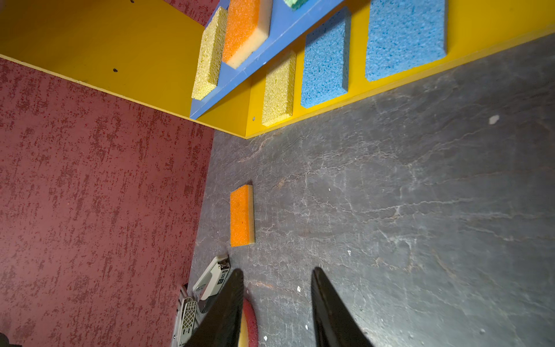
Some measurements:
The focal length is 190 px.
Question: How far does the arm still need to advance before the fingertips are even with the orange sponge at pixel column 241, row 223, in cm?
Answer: 25.9 centimeters

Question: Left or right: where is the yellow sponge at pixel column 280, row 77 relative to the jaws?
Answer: Right

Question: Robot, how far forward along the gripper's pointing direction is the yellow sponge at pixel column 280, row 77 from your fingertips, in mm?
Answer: 347 millimeters

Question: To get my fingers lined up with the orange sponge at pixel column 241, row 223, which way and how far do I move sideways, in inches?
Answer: 2.7 inches left

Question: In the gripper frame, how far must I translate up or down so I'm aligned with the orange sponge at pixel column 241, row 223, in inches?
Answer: 7.5 inches down

